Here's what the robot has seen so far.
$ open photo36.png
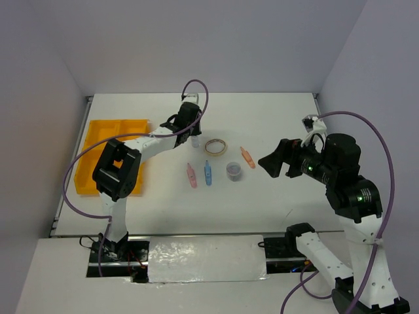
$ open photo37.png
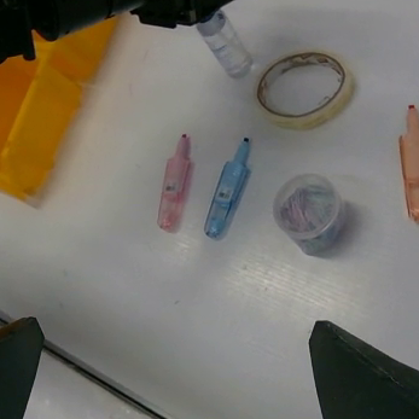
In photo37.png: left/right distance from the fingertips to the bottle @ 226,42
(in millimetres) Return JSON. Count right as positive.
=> {"right_mm": 39}
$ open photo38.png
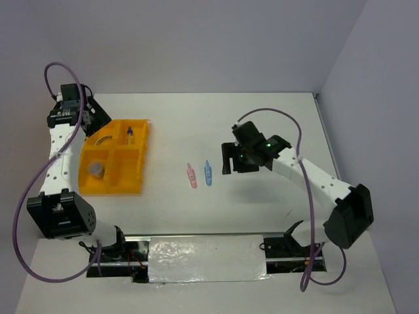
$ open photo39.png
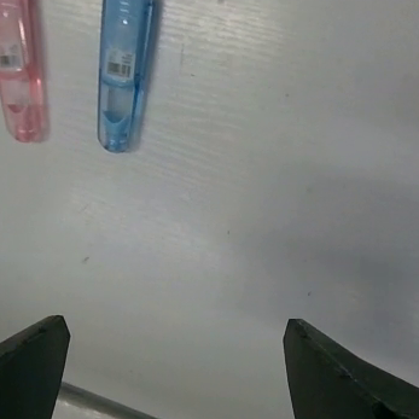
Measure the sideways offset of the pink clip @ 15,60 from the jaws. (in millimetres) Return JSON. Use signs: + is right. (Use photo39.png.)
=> {"right_mm": -94}
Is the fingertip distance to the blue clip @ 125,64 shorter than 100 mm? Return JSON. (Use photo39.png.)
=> {"value": false}
